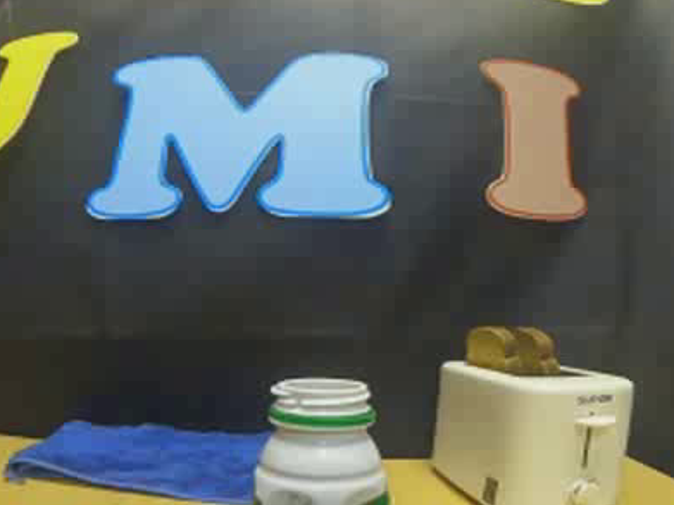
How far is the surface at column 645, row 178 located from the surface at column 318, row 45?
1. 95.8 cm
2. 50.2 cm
2. 50.2 cm

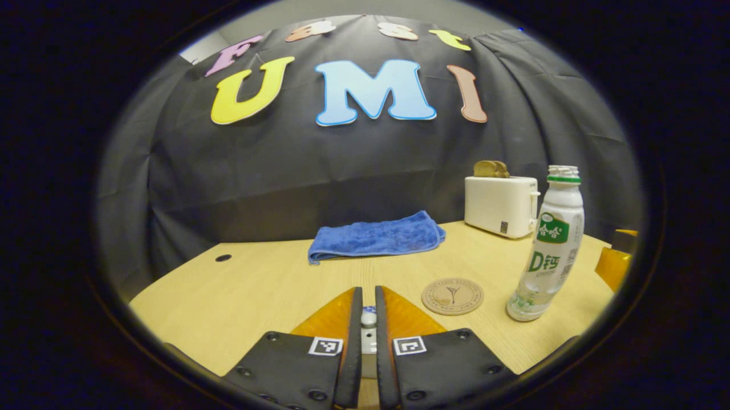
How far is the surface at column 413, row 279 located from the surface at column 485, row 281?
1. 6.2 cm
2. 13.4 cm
2. 13.4 cm

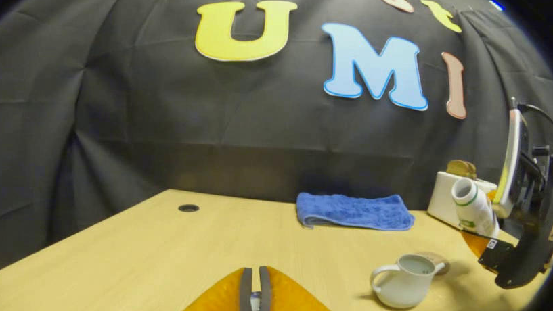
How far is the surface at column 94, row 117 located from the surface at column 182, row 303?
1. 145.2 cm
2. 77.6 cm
2. 77.6 cm

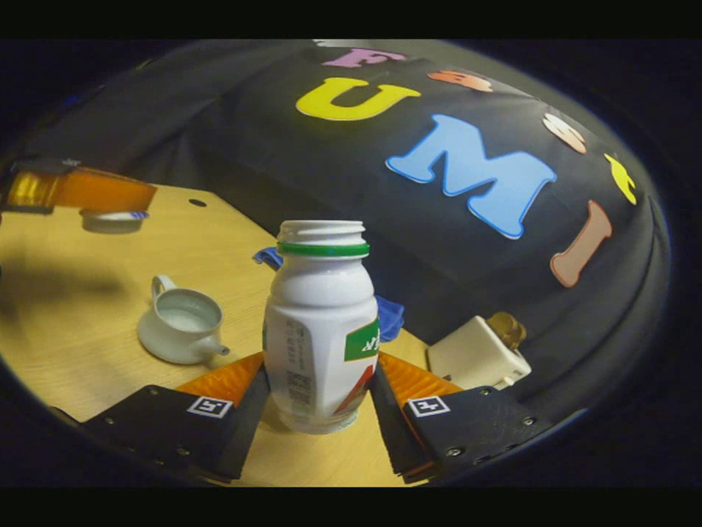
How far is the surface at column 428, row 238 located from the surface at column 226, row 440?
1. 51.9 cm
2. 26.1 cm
1. 51.9 cm

